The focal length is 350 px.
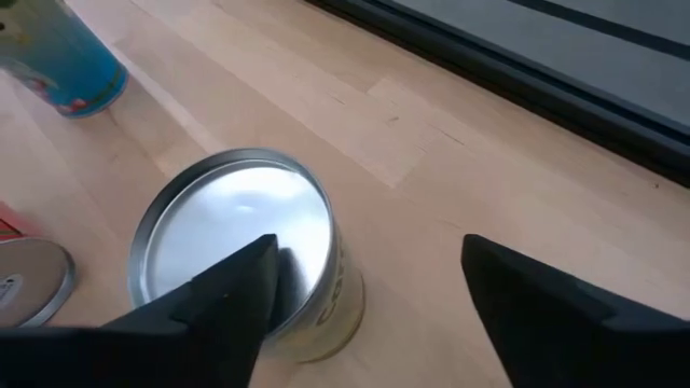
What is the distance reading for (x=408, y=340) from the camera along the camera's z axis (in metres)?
0.176

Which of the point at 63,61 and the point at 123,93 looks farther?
the point at 123,93

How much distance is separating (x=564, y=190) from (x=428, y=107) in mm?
99

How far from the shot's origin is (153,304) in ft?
0.204

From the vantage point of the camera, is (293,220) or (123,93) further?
(123,93)

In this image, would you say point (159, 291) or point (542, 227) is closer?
point (159, 291)

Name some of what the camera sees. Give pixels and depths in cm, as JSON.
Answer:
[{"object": "upright silver-topped can", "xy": [205, 232], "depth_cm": 11.6}]

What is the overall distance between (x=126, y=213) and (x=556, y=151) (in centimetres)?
28.4

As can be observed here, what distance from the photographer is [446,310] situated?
179mm

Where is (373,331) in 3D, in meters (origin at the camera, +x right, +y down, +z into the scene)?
(0.015, 0.073, 0.181)

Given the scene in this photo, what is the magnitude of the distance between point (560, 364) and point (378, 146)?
0.178 metres

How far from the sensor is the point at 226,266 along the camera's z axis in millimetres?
79

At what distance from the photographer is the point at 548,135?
0.216m

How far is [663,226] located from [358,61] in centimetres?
21.7

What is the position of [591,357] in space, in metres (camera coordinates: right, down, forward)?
(0.043, 0.029, 0.061)

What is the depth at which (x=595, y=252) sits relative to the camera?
0.592 ft

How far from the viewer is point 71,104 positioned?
27.8 cm

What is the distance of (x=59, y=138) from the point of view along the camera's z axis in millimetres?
284
